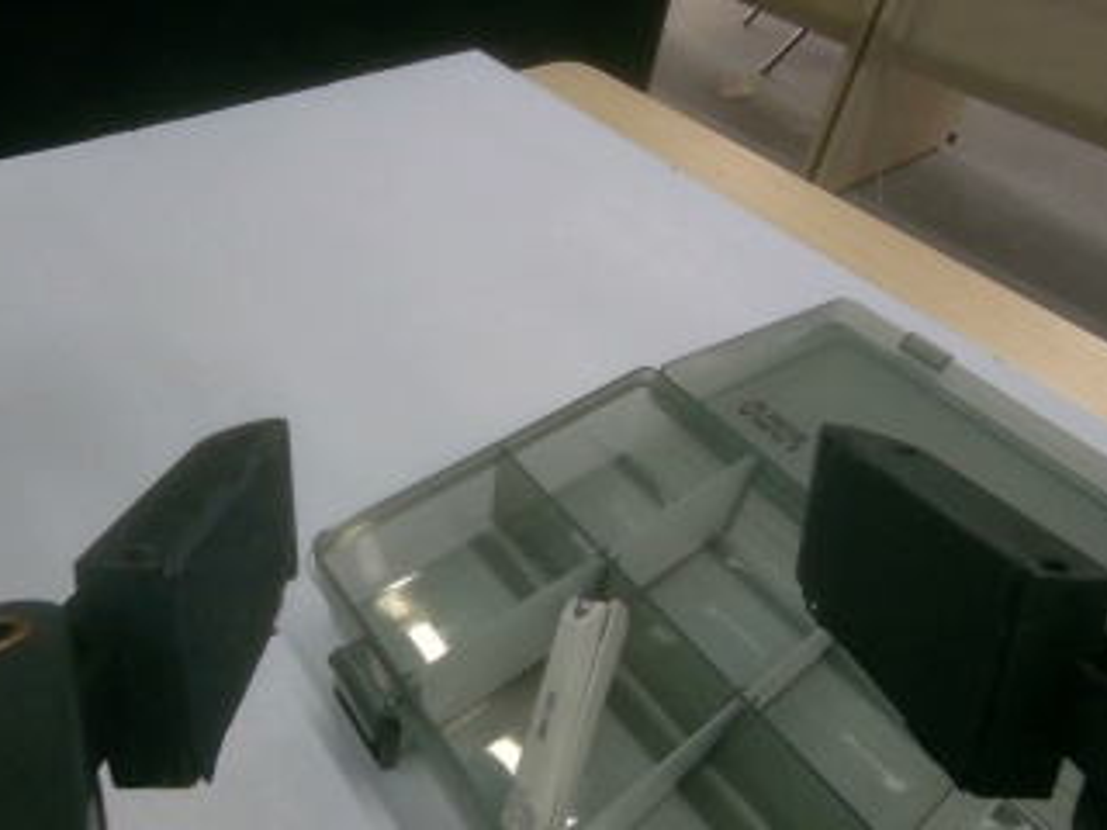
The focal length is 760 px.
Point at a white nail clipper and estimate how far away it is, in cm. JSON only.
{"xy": [596, 617], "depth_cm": 19.2}
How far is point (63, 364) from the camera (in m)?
0.30
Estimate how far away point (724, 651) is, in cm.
22.6
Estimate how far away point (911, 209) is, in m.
1.60
